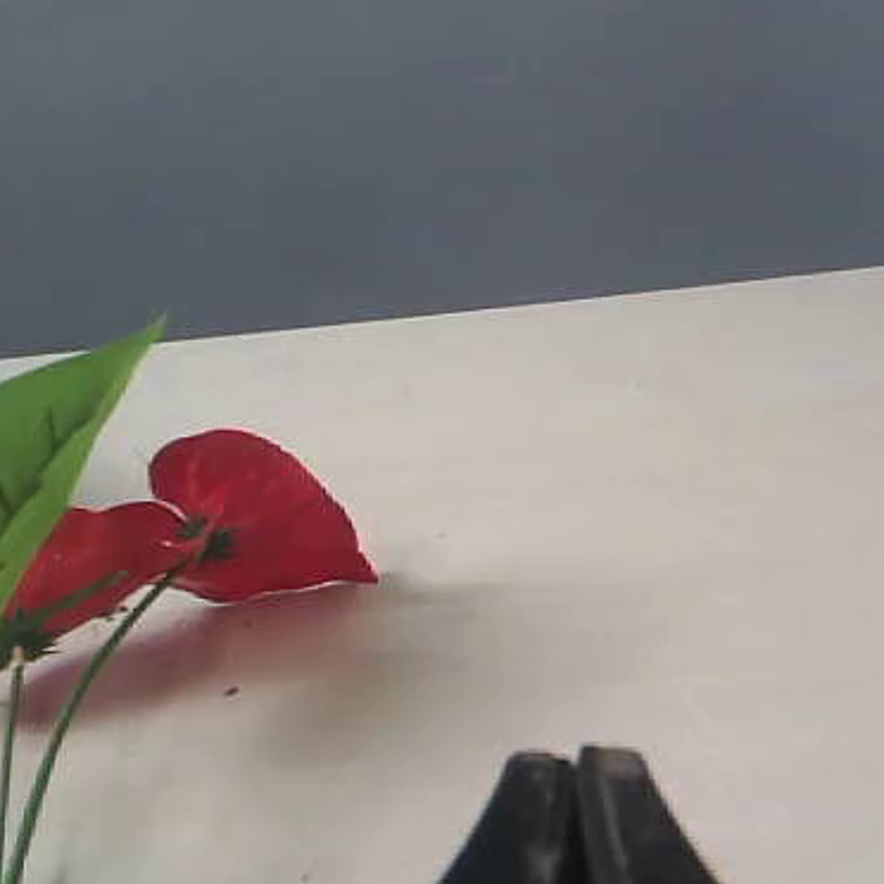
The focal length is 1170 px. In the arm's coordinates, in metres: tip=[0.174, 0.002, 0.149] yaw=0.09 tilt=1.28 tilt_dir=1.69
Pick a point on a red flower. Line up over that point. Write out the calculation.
Red flower: at (264, 528)
Where the gripper would land: below the image
Error right in the image ≈ -0.119 m
Error up in the image ≈ 0.250 m
Image right, in the arm's axes = (cos(yaw), sin(yaw)) = (cos(0.09), sin(0.09)) = (0.996, 0.090)
Image up, in the arm's axes = (-sin(yaw), cos(yaw)) = (-0.090, 0.996)
Move = error right * image right + error up * image up = -0.119 * (0.996, 0.090) + 0.250 * (-0.090, 0.996) = (-0.141, 0.238) m
Goal = tip + move = (0.174, 0.002) + (-0.141, 0.238) = (0.033, 0.240) m
Distance to move = sqrt((-0.141)^2 + 0.238^2) = 0.277 m
Lined up to begin with (within 0.02 m)? 0.277 >= 0.02, so no
